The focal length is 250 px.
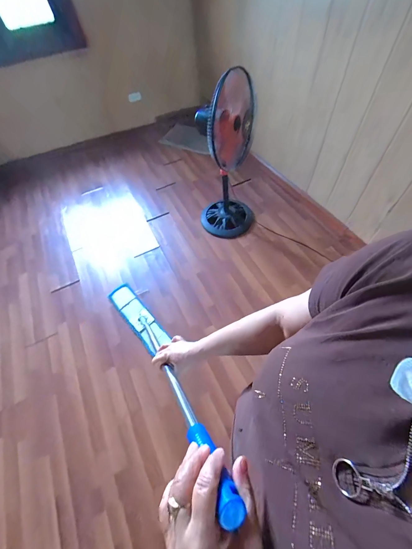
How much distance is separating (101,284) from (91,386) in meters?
0.606

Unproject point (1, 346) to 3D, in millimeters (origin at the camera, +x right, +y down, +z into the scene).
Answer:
(-1222, 430, 1472)

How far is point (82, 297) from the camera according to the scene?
1.546m

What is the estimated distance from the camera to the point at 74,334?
4.745 feet

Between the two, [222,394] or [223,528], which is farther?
[222,394]

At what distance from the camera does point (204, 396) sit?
126.2cm

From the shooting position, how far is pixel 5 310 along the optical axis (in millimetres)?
1584

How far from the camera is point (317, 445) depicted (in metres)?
0.220

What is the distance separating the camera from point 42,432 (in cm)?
123.2

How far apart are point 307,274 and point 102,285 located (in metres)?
1.343

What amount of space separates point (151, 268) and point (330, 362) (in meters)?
1.493

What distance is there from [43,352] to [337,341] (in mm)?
1639

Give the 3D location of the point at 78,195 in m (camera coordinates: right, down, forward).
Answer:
(-1.100, -0.680, 2.120)

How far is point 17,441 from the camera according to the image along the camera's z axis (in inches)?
48.30

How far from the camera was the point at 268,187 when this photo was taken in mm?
1953

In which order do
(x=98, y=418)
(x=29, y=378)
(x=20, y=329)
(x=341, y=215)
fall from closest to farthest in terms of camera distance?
(x=98, y=418) → (x=29, y=378) → (x=20, y=329) → (x=341, y=215)

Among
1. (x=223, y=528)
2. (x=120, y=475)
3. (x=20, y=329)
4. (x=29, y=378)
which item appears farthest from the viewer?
(x=20, y=329)

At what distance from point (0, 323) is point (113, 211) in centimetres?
106.5

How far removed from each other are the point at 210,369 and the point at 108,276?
0.904 metres

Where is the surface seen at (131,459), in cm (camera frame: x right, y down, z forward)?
(-34.7, 85.9, 114.3)

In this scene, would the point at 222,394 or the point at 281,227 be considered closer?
the point at 222,394

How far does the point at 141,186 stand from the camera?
214.8cm
